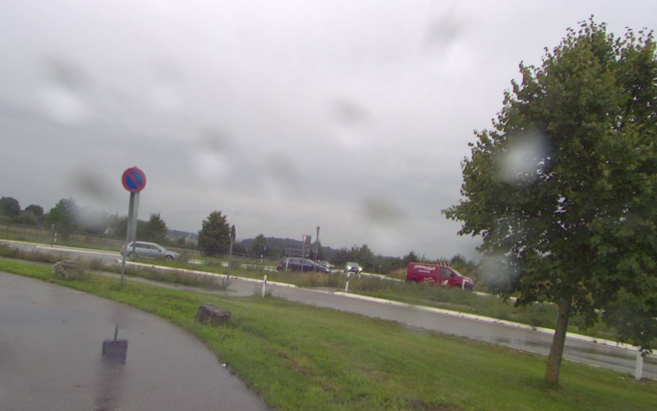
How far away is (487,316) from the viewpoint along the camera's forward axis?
78.5ft

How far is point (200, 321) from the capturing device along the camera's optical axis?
8.38 m

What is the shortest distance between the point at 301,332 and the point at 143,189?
6216 millimetres

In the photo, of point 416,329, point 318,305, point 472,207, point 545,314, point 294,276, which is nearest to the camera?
point 472,207

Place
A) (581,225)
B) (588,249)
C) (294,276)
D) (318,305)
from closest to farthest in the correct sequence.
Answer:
(581,225), (588,249), (318,305), (294,276)

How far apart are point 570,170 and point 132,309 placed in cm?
753

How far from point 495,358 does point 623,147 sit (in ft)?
23.6

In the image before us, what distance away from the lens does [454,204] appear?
1096 centimetres

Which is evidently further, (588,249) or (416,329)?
(416,329)

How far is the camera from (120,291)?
11.6 metres

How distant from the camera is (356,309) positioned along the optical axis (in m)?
21.5

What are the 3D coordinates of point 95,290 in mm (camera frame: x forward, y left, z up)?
(11136, 5193, -1817)

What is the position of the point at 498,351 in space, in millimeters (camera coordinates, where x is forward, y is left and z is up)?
(14915, -4853, -4045)

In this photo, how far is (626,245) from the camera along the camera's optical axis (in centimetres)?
762

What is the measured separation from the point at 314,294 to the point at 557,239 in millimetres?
19796

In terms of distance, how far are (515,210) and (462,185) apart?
57.4 inches

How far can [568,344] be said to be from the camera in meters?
8.53

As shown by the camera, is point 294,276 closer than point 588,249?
No

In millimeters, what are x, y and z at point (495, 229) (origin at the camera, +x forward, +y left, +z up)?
(8779, -2762, -394)

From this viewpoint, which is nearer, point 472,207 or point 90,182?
point 472,207

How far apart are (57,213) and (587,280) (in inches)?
2184

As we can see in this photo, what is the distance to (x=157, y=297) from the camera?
1087cm

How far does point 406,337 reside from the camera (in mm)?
14829
